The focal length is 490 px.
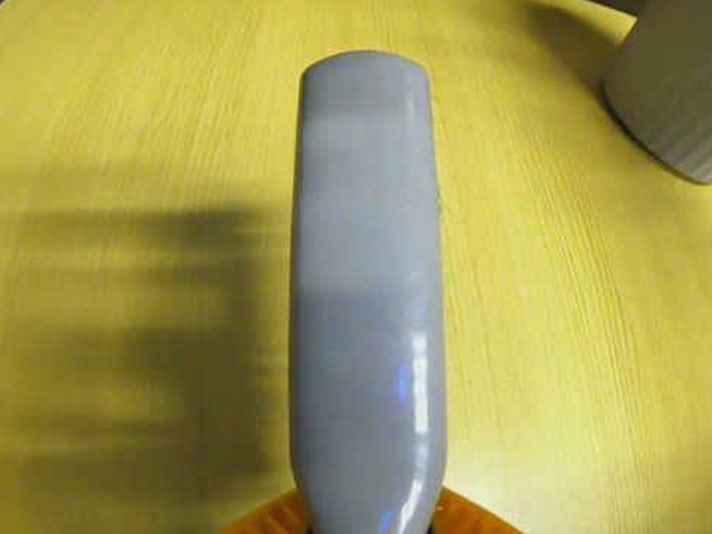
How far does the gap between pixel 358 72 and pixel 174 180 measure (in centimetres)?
19.1

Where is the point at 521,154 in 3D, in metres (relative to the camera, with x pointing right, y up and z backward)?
(0.127, 0.099, -0.346)

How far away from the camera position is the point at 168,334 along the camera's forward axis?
0.24 meters

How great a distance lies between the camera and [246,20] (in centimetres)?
36.9

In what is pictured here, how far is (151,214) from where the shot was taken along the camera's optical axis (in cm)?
26.8

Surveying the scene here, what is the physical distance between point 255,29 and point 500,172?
0.829 ft

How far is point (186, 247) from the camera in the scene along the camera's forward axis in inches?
10.34

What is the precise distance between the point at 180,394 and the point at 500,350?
181 millimetres

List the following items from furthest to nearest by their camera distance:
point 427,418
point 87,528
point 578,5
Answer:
point 578,5 > point 87,528 > point 427,418

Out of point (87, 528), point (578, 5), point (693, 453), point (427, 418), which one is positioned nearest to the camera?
point (427, 418)

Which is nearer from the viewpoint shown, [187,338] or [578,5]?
[187,338]

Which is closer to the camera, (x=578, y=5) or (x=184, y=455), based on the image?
(x=184, y=455)

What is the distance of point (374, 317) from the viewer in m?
0.11

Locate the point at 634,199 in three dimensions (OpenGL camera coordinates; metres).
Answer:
(0.234, 0.065, -0.350)

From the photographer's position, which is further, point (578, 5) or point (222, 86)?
point (578, 5)

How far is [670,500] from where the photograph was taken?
23.6 centimetres

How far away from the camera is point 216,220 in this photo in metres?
0.28

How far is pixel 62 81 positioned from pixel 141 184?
152 mm

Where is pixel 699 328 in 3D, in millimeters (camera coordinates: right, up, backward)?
(269, -54, -303)

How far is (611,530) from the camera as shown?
0.22 meters

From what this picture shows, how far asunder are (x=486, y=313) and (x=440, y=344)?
0.17 m

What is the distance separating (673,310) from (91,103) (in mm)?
472

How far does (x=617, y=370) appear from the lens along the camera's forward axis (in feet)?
0.90
